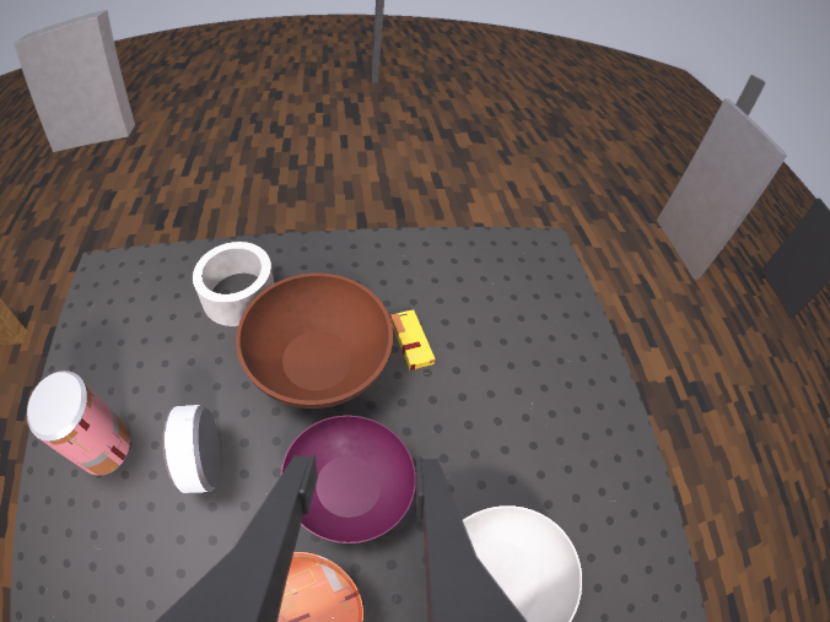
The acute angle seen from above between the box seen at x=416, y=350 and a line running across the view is 70°.
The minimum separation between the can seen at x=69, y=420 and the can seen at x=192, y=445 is 7 cm.
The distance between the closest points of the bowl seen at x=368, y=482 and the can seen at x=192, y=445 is 7 cm.
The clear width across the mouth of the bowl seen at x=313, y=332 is 16 cm.
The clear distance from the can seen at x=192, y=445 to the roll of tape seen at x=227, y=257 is 13 cm.
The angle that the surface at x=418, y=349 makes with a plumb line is 90°.
